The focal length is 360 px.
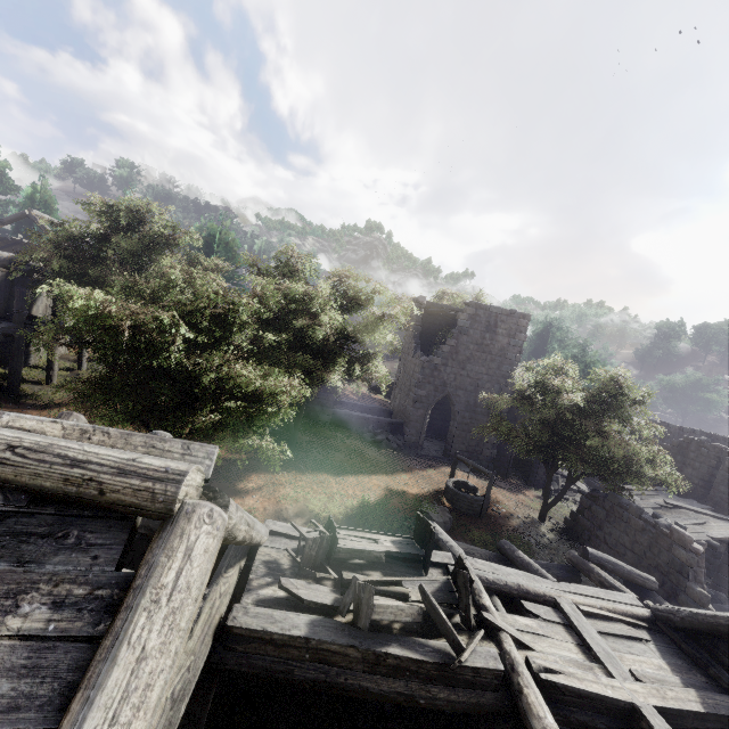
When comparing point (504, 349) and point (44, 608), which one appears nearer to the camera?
point (44, 608)

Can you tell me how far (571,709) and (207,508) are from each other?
274 inches

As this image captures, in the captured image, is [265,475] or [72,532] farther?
[265,475]

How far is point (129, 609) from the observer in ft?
7.29

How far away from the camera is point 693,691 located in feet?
20.4

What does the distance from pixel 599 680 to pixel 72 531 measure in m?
7.94

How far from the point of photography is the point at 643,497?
18.6 m

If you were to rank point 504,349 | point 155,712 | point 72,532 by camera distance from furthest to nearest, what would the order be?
point 504,349 > point 72,532 > point 155,712

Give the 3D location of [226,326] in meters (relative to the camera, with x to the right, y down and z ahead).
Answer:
(-3.77, -1.04, 9.94)

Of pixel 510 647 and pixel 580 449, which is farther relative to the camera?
pixel 580 449

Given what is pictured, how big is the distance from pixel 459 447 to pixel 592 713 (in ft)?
56.1

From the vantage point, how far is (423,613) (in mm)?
6578

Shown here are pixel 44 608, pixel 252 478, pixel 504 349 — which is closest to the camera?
pixel 44 608

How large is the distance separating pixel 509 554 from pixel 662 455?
26.6 ft

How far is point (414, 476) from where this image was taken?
691 inches

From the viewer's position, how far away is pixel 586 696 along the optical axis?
576cm

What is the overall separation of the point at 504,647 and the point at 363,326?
10.6 meters

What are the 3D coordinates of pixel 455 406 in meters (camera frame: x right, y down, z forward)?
(5.55, 2.55, 22.33)

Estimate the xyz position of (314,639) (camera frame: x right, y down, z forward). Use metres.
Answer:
(-0.73, 4.06, 5.38)

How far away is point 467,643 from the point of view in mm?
6031

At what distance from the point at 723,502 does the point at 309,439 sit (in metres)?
21.7

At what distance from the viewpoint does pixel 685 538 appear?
1168 cm

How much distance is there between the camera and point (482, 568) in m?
8.18
